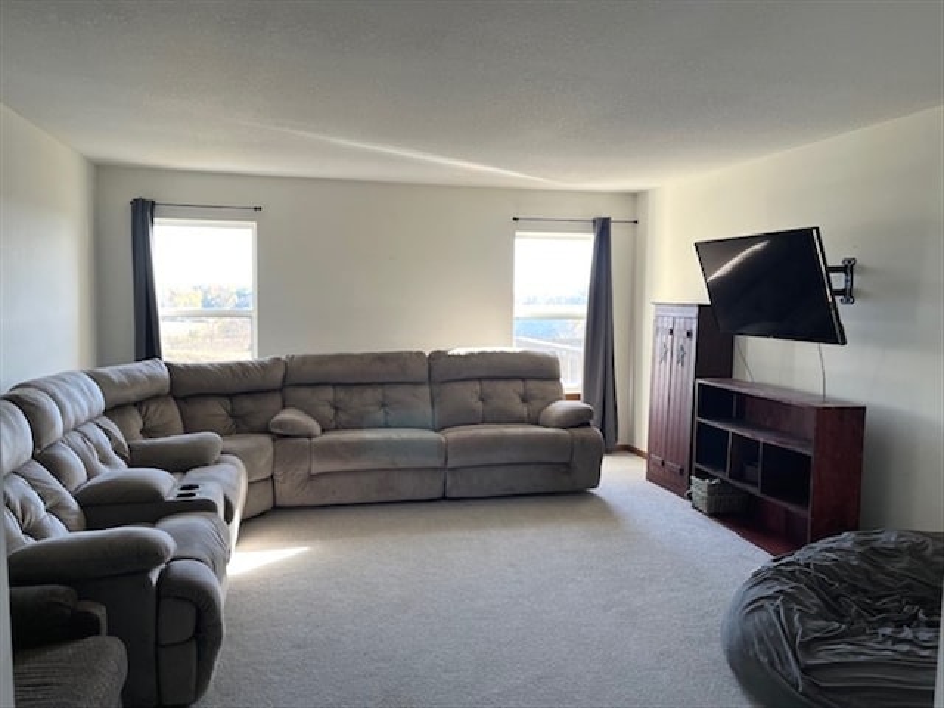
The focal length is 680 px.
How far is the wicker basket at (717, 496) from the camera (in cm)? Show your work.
Opposite edges: (689, 493), (746, 500)
Actual span ≈ 38.1 cm
Span in pixels = √((746 − 689)² + (500 − 493)²) = 57 px
Distance from the camera = focal length × actual span / span in pixels = 680 × 38.1 / 57 = 454.5 cm
